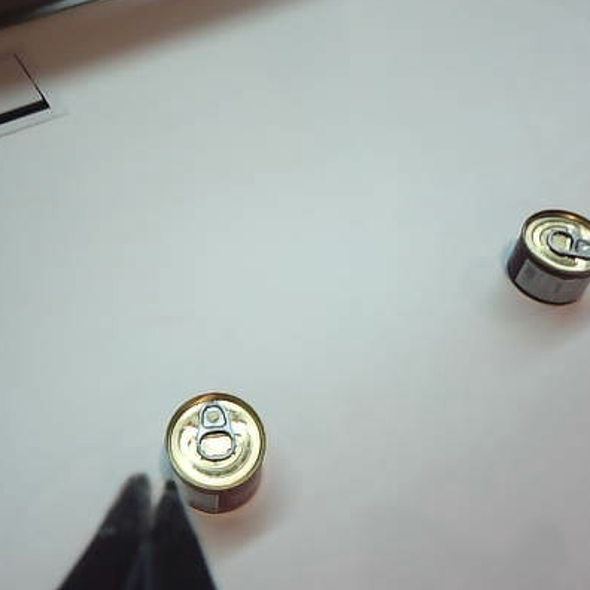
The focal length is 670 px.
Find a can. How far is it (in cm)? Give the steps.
Location: (215, 440)
Opposite edges: (197, 397), (240, 505)
Apparent span = sqrt((240 - 197)^2 + (505 - 397)^2) = 116 px
Actual span ≈ 6.2 cm
Depth = focal length * actual span / apparent span = 670 * 6.2 / 116 = 35.8 cm
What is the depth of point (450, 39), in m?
0.67
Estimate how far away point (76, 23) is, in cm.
69.5
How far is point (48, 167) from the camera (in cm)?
55.7
